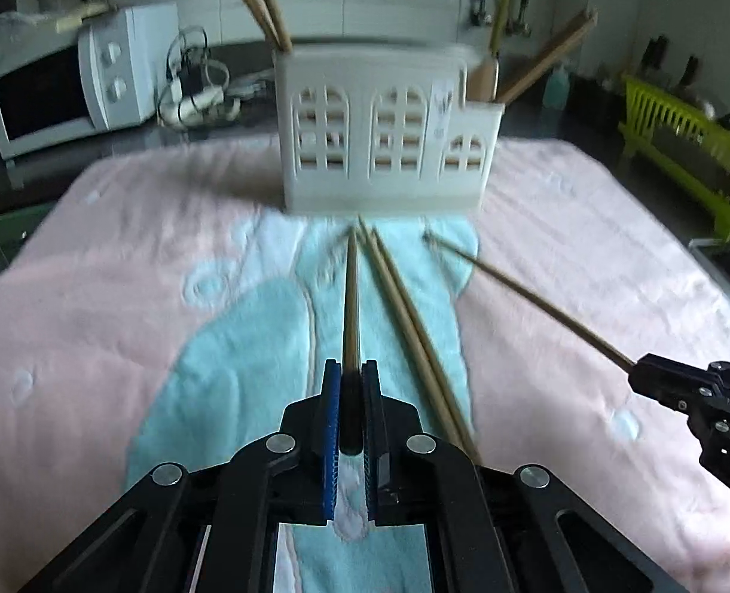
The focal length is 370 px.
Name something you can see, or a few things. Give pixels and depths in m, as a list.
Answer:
- towel (110,310): 0.223 m
- white holder (385,131): 0.270 m

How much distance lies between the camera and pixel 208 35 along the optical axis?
28.97 inches

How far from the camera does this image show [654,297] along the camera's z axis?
26.6 centimetres

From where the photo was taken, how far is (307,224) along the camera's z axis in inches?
12.36

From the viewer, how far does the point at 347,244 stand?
11.59 inches

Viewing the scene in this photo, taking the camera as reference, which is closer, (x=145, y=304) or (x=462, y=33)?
(x=145, y=304)

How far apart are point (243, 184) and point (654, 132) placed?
2.539ft

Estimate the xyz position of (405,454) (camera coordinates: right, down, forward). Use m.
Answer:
(0.008, 0.032, 0.069)

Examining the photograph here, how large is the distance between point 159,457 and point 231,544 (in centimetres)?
15.2

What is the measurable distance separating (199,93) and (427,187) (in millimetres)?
619

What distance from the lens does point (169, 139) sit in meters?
0.518

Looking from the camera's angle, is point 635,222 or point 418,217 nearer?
point 418,217

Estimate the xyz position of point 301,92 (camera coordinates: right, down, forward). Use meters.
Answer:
(-0.047, -0.152, 0.244)

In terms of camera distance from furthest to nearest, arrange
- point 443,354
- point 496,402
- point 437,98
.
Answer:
point 437,98, point 443,354, point 496,402

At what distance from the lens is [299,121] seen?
10.25 inches

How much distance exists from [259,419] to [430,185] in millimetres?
236

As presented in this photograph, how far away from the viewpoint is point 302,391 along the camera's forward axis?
7.80 inches

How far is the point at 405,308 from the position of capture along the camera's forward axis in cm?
24.3
